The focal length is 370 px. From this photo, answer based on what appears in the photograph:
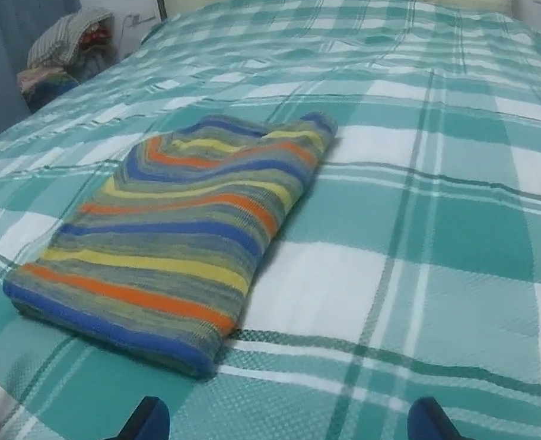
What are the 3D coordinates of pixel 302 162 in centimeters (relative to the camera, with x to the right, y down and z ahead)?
(2.4, -4.4, 27.8)

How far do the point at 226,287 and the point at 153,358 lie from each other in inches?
2.11

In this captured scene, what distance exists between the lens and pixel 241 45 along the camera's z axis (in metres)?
1.132

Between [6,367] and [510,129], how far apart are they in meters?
0.489

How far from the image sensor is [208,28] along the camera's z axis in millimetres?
1374

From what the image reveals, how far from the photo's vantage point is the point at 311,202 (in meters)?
0.258

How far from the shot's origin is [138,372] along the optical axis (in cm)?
16.8

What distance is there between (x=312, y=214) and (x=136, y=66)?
4.600ft

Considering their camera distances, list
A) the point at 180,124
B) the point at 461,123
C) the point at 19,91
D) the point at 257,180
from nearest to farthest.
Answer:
1. the point at 257,180
2. the point at 461,123
3. the point at 180,124
4. the point at 19,91

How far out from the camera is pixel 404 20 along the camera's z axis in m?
1.064

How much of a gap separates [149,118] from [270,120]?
0.754 ft

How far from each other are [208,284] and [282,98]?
0.339 metres

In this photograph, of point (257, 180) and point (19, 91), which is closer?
point (257, 180)

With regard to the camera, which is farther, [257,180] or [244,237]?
[257,180]

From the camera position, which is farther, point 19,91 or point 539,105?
point 19,91

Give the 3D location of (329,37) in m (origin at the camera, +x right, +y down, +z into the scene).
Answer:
(0.172, -0.583, 1.040)

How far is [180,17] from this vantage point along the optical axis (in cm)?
156.1

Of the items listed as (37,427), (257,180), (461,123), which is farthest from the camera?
(461,123)

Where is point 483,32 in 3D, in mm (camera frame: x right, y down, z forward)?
(660, -660, 943)

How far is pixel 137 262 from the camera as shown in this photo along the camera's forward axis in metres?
0.220

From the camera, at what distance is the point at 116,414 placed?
15.0cm

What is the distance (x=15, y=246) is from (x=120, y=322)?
0.243m

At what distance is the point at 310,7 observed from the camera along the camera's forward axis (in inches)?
48.80
